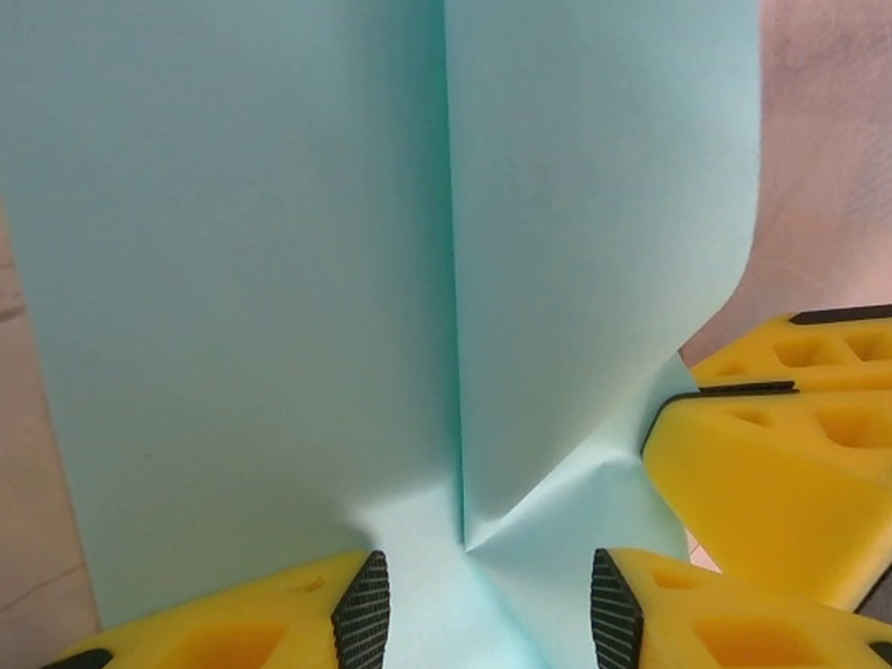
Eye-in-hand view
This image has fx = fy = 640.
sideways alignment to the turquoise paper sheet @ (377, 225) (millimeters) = 13 left
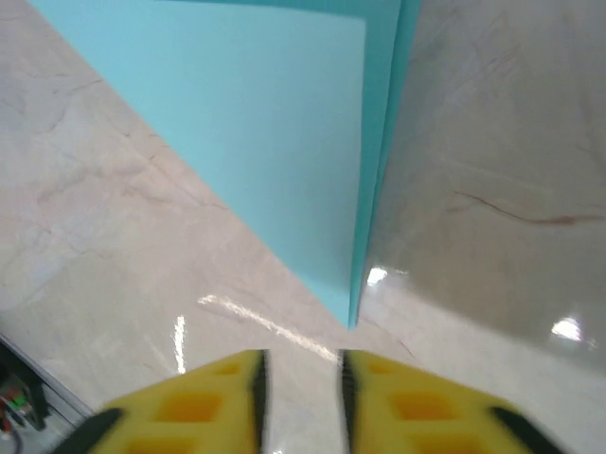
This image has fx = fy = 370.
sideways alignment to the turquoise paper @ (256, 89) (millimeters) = 14 left
